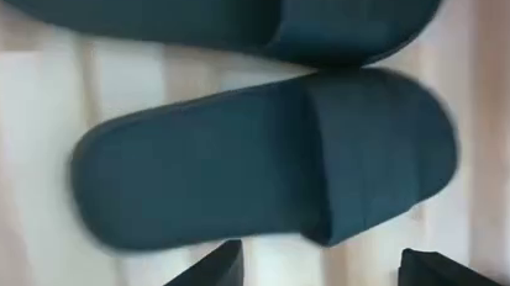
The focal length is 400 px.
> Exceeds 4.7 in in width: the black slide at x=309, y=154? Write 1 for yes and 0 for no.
0
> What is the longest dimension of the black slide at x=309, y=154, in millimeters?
234 mm.
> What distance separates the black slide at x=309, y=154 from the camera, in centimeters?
22.0 cm.
